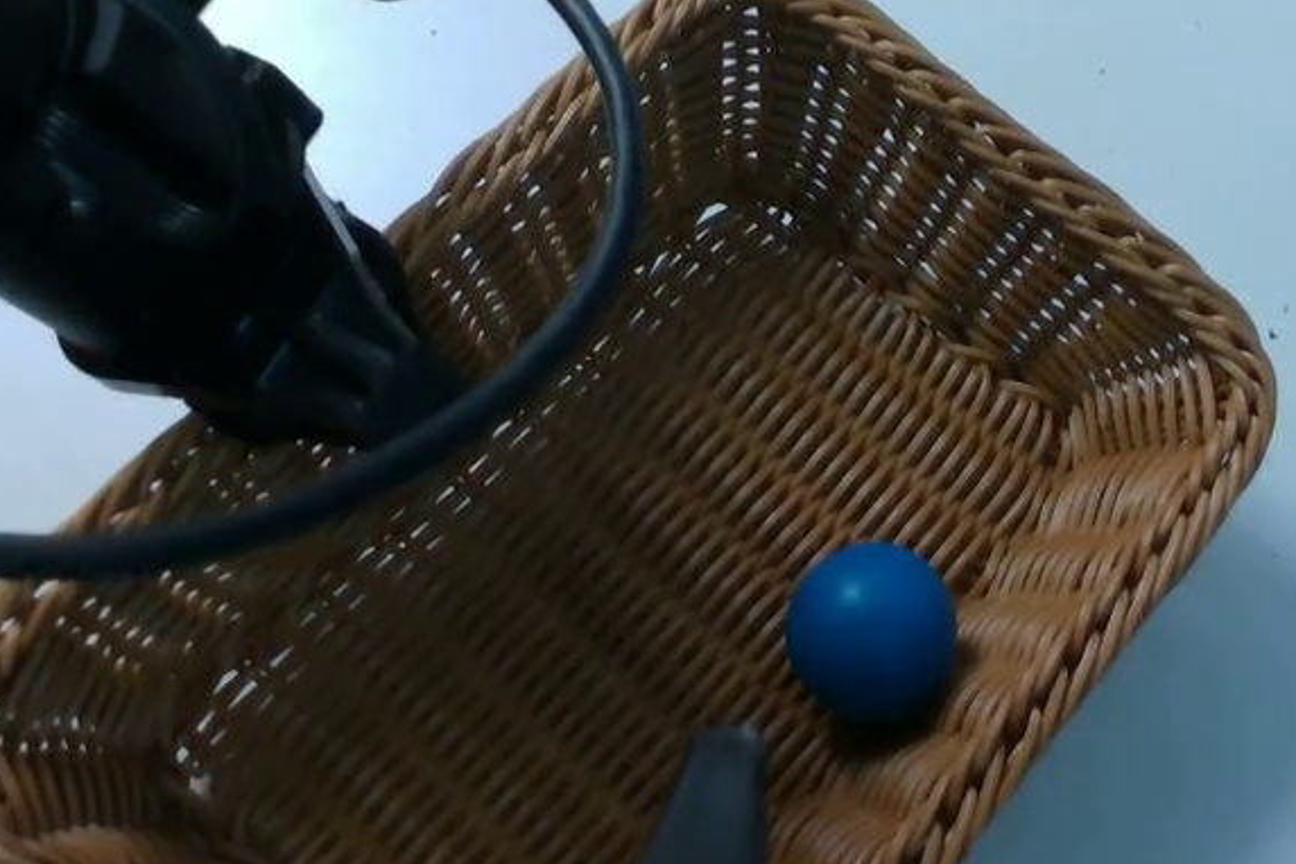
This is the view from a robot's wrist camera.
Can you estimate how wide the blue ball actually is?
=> ~42 mm.
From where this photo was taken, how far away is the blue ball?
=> ~337 mm.
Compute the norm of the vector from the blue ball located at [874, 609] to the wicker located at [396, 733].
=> ~129 mm.
